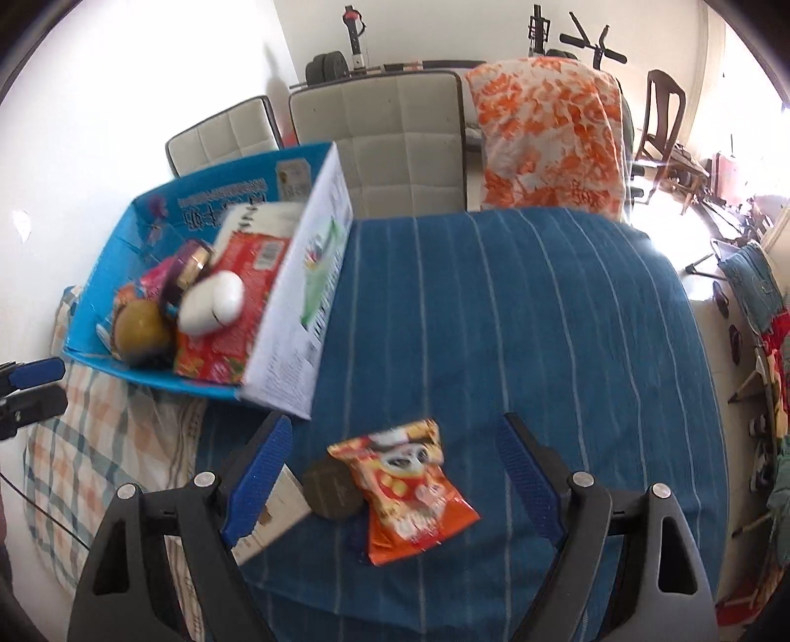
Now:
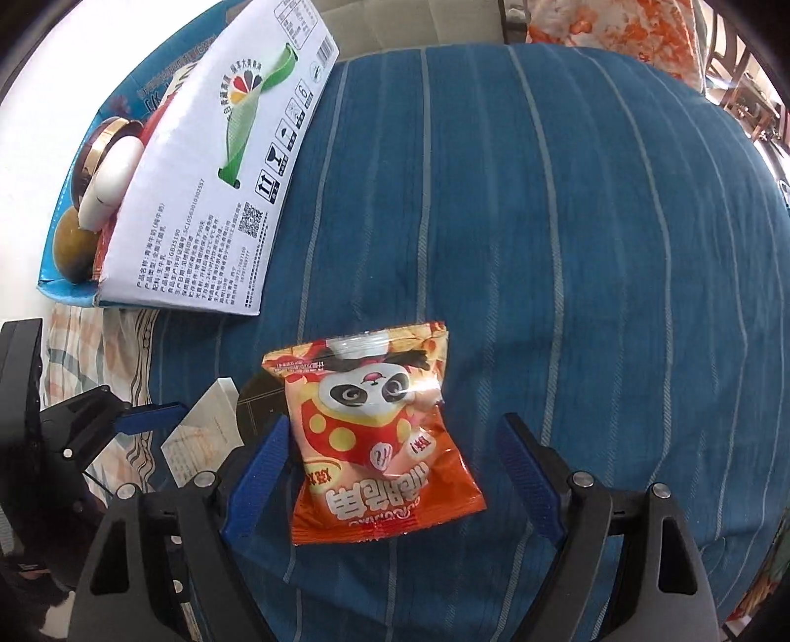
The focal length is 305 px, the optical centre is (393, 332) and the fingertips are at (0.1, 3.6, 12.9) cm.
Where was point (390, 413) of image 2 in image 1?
[422, 469]
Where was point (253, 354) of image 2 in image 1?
[307, 448]
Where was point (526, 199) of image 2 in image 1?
[484, 344]
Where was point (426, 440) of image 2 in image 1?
[437, 485]
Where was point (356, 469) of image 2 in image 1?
[408, 505]
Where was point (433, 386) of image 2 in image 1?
[439, 454]
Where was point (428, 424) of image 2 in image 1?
[436, 477]
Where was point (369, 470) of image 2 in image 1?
[415, 504]
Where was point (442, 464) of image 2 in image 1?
[449, 498]
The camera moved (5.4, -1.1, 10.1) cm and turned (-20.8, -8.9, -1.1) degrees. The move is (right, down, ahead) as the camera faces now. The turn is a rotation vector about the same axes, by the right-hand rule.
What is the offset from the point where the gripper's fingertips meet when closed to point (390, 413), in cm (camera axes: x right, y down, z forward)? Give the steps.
Match in image 1: (422, 469)
Lens distortion: small
With the camera's turn undone = (422, 469) rotated by (20.8, 8.9, 1.1) degrees = (465, 353)
Parallax in x = 465 - 390 = 75 px
Pixels from centre = 465 - 393 = 72 px
Depth = (focal length * move right - pixels from centre * move ahead) / parallax = (305 * 5.4 - 72 * 10.1) / 75 = (1647 - 727.2) / 75 = 919.8 / 75 = 12.3 cm
Right of the camera = (x - centre x) * depth / focal length = (390 - 393) * 12.3 / 305 = -0.1 cm
Down from the camera = (y - centre y) * depth / focal length = (413 - 332) * 12.3 / 305 = 3.3 cm
Offset = (right, down, depth) - fingertips = (-0.1, 3.3, 12.3) - (0.1, 3.6, 12.9) = (-0.2, -0.3, -0.6) cm
Between the fingers? yes
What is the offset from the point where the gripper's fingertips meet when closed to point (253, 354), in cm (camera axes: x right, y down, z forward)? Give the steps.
Match in image 1: (307, 448)
Lens distortion: small
With the camera's turn undone = (307, 448) rotated by (20.8, 8.9, 1.1) degrees = (360, 329)
Parallax in x = 360 - 253 = 107 px
Pixels from centre = 360 - 393 = -33 px
Depth = (focal length * move right - pixels from centre * move ahead) / parallax = (305 * 5.4 - (-33) * 10.1) / 107 = (1647 - (-333.3)) / 107 = 1980.3 / 107 = 18.5 cm
Right of the camera ~ -9.2 cm
Down from the camera ~ 1.4 cm
Offset = (right, down, depth) - fingertips = (-9.2, 1.4, 18.5) - (0.1, 3.6, 12.9) = (-9.3, -2.2, 5.6) cm
Between the fingers? no
